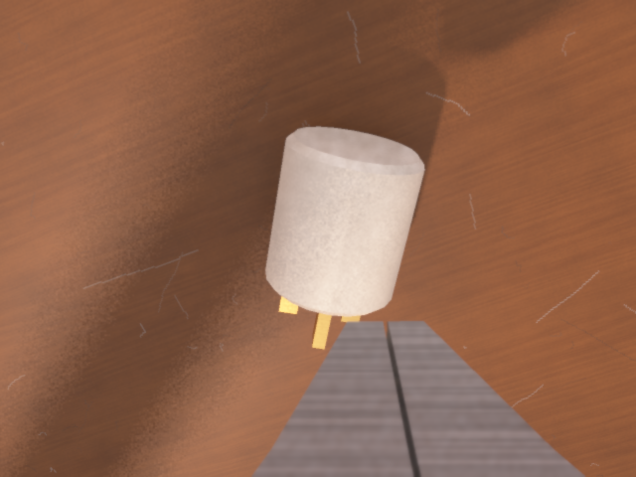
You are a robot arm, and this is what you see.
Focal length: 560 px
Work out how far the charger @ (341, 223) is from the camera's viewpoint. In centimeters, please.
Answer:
15.0
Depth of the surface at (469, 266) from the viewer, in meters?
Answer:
0.203
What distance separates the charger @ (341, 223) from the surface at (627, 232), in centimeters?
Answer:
11.3
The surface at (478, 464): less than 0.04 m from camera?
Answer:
No
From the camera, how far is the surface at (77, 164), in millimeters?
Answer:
190
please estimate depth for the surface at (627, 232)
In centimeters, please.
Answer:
19.7
